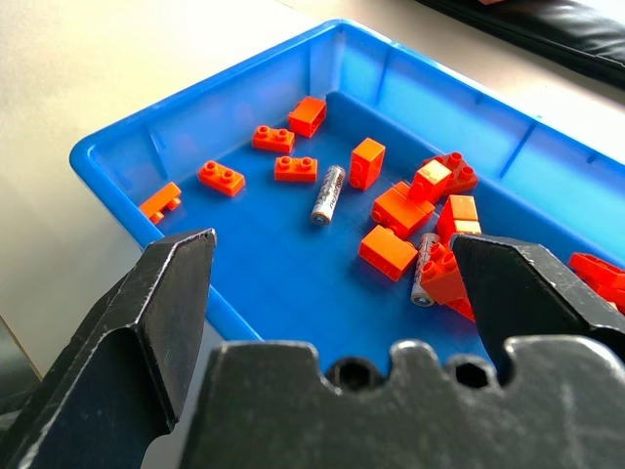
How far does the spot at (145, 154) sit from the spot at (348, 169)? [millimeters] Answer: 141
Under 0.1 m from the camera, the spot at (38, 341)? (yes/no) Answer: No
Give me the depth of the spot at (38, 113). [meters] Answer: 0.330
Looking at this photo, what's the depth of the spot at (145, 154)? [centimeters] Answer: 23.7
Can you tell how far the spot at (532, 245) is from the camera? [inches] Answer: 2.9
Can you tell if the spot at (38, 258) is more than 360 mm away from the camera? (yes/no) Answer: No
